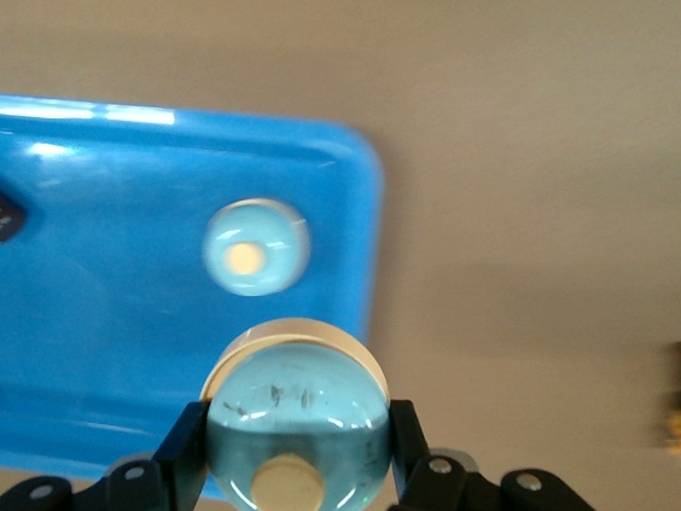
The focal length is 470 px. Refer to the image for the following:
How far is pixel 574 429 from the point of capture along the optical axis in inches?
13.08

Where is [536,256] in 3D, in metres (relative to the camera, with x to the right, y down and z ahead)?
(0.128, 0.001, 0.307)

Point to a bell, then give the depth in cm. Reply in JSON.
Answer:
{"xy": [295, 439], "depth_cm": 12.4}

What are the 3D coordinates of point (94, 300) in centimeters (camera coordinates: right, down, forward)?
(-17.8, 3.2, 33.3)

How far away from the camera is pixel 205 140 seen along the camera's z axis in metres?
0.297

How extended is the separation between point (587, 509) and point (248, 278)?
0.217 meters

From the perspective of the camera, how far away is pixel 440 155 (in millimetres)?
297

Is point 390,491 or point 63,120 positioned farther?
point 390,491

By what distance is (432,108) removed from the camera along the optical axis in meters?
0.290

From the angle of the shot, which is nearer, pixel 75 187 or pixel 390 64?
pixel 390 64

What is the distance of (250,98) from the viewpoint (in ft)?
0.972

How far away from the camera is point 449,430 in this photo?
0.339m

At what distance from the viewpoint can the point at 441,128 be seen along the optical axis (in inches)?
11.53

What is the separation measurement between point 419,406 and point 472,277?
0.334 ft

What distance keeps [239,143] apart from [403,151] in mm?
104

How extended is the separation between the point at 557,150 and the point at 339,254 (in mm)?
150

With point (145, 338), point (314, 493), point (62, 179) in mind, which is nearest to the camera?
point (314, 493)

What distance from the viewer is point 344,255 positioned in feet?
0.936
